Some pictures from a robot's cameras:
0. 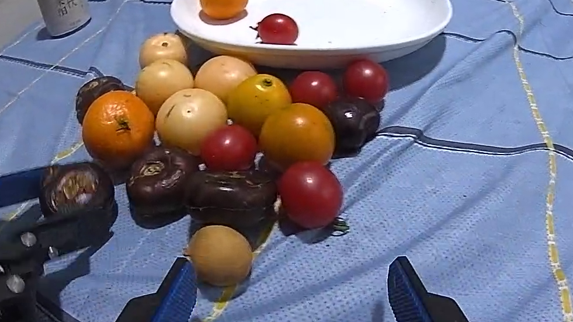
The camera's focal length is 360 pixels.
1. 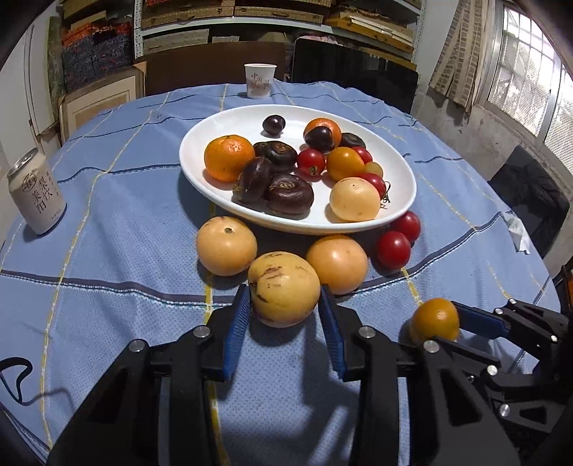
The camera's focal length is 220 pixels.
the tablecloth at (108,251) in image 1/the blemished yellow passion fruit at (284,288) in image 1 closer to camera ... blemished yellow passion fruit
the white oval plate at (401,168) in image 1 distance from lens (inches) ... 8.9
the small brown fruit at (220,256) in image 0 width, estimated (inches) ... 1.1
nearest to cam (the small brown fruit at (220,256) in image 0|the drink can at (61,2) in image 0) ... small brown fruit
